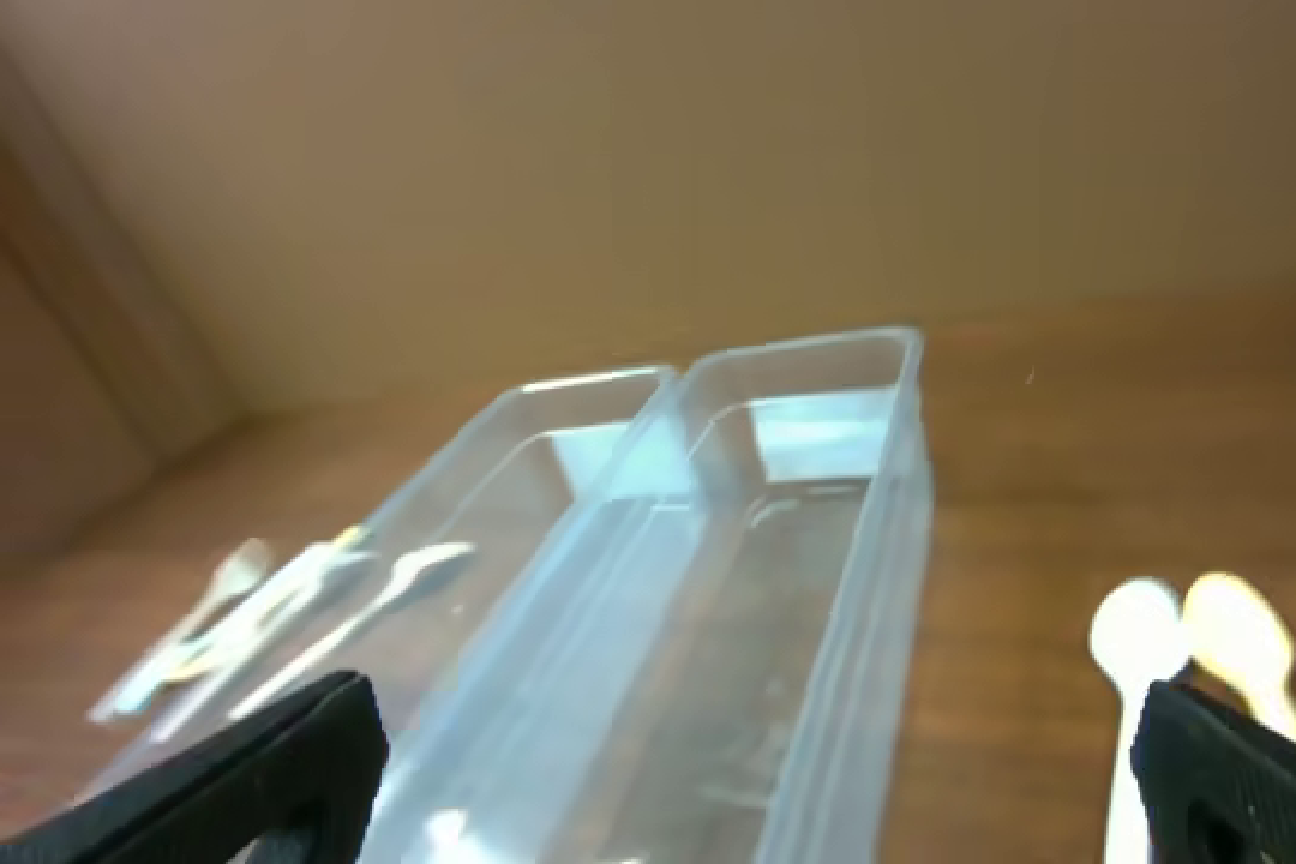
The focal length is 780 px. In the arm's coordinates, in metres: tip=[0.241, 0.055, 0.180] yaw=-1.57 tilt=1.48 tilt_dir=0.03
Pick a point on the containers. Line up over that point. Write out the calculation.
Containers: at (716, 577)
Where the gripper would land: below the picture
Error right in the picture ≈ -0.081 m
Error up in the picture ≈ 0.264 m
Picture right, in the arm's axes = (cos(yaw), sin(yaw)) = (cos(-1.57), sin(-1.57)) = (0.001, -1.000)
Picture up, in the arm's axes = (-sin(yaw), cos(yaw)) = (1.000, 0.001)
Move = error right × picture right + error up × picture up = -0.081 × (0.001, -1.000) + 0.264 × (1.000, 0.001) = (0.264, 0.081) m
Target = tip + move = (0.241, 0.055) + (0.264, 0.081) = (0.505, 0.136) m
Distance to move = √(0.264² + 0.081²) = 0.276 m
Lined up to begin with (within 0.02 m)? 0.276 ≥ 0.02, so no
